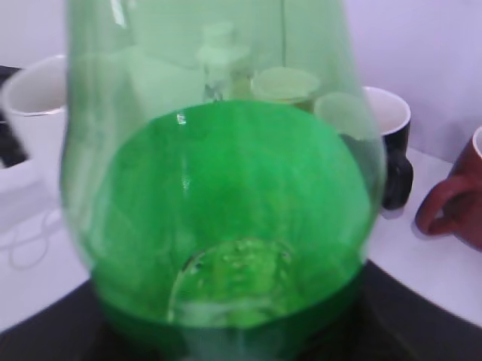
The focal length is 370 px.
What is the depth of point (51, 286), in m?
0.294
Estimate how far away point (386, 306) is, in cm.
7.0
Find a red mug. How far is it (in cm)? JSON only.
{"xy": [456, 195], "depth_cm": 29.0}
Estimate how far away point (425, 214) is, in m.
0.293
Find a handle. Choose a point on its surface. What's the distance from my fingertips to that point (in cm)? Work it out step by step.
Where the fingertips would meet: at (239, 244), depth ≈ 12.1 cm
Handle: at (397, 189), depth ≈ 29.5 cm
Ahead = object depth - fingertip depth = 29.5 - 12.1 = 17.4 cm
Right of the fingertips ≈ 12.4 cm
Down from the fingertips ≈ -0.7 cm
Total distance = √(ahead² + right² + down²) = √(17.4² + 12.4² + (-0.7)²) = 21.4 cm
